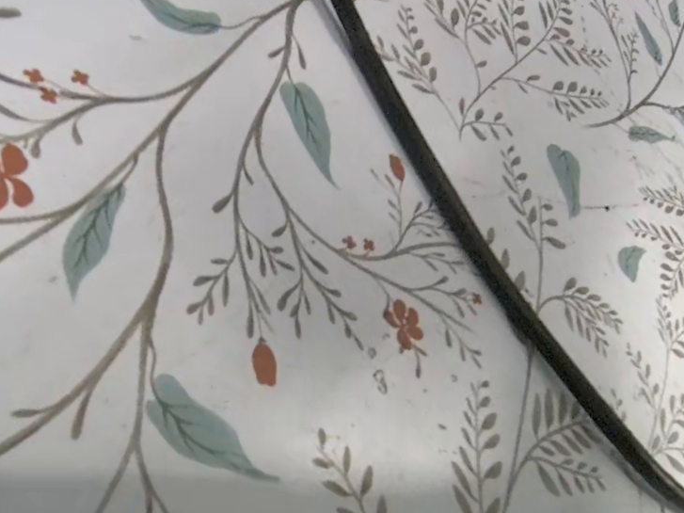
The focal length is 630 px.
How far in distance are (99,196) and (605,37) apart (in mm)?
280

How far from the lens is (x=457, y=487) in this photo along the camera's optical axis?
162mm

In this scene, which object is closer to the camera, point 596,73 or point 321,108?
point 321,108

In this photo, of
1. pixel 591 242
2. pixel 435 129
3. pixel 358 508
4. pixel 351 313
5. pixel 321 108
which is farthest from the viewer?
pixel 591 242

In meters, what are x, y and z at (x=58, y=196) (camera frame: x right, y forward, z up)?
(-0.062, 0.133, 0.012)

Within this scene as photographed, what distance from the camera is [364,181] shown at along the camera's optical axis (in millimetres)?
194

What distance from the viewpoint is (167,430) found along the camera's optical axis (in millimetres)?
123

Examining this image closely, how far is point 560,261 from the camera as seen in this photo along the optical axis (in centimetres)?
23.5

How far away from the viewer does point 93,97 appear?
150mm

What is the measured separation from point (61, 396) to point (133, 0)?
0.10 meters

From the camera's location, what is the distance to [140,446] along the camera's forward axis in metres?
0.12

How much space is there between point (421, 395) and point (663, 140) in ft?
0.72

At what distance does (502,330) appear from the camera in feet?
0.66

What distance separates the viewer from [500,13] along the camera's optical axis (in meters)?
0.29

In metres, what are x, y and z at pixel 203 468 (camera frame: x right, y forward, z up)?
(-0.029, 0.124, -0.041)

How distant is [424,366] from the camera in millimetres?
175

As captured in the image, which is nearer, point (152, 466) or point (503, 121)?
point (152, 466)

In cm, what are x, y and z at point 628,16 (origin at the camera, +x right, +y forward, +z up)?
(14.1, 36.9, 10.9)

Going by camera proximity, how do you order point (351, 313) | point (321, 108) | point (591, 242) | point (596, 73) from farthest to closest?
point (596, 73) → point (591, 242) → point (321, 108) → point (351, 313)

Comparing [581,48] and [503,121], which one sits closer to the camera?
[503,121]

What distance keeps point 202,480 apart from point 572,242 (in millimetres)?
171

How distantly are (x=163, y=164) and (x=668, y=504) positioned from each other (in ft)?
0.60

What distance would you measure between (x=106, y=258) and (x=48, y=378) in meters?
0.03
